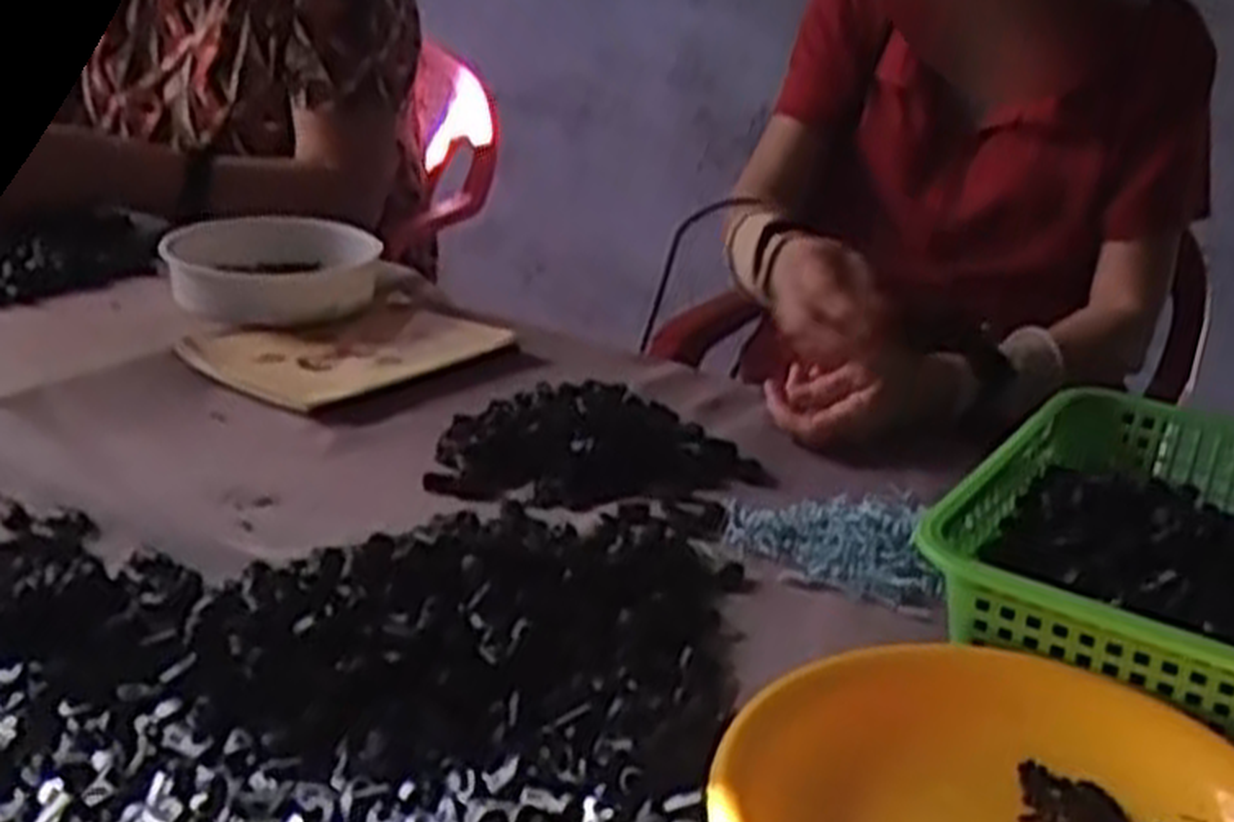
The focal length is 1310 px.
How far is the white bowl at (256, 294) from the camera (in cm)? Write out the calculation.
Edges: (157, 251), (383, 251)
Real span ≈ 18.9 cm
Span in the image = 383 − 157 = 226 px
Depth = focal length × real span / span in the image = 1310 × 18.9 / 226 = 109.6 cm
